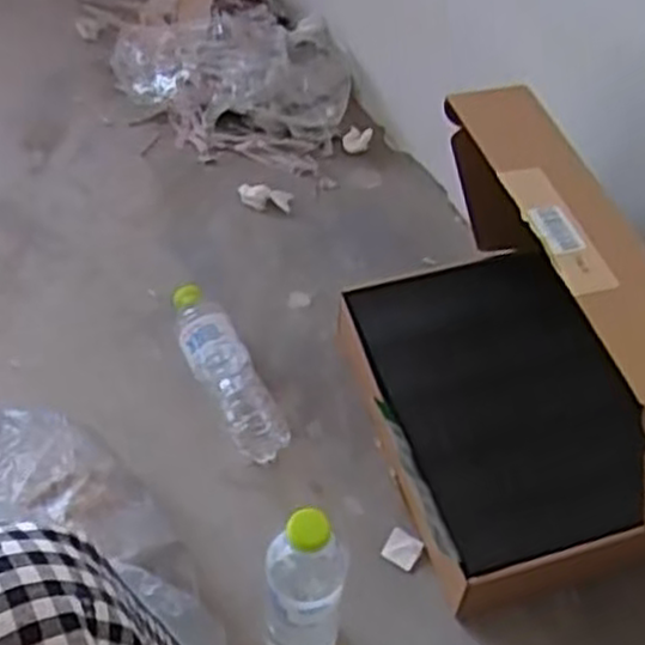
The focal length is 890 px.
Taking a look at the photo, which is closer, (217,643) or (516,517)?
(217,643)

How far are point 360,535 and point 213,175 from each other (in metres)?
0.505

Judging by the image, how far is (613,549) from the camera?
31.80 inches

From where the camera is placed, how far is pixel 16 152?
117.5cm

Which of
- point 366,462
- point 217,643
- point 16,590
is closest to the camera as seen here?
point 16,590

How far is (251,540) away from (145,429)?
15.8 centimetres

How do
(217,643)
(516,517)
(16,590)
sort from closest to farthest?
(16,590) < (217,643) < (516,517)

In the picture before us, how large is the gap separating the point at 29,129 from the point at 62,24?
24.9cm

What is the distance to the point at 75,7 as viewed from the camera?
132.0 cm

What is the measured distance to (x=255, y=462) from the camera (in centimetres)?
91.8

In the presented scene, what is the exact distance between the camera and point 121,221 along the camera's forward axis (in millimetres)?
1094

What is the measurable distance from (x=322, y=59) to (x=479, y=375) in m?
0.532

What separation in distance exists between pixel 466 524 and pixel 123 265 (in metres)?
0.522

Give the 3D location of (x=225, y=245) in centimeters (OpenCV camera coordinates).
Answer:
(-11.8, -9.3, 108.6)

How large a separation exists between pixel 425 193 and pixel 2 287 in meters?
0.535

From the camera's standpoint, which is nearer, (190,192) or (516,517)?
(516,517)

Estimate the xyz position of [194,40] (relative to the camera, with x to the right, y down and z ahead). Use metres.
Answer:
(-0.170, -0.374, 1.183)

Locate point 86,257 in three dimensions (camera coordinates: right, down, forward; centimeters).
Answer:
(-28.3, -7.8, 107.3)

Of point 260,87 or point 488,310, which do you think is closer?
point 488,310

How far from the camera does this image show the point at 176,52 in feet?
3.902

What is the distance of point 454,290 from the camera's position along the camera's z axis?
0.967m

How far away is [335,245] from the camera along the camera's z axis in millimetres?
1091

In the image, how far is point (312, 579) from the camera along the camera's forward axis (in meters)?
0.727
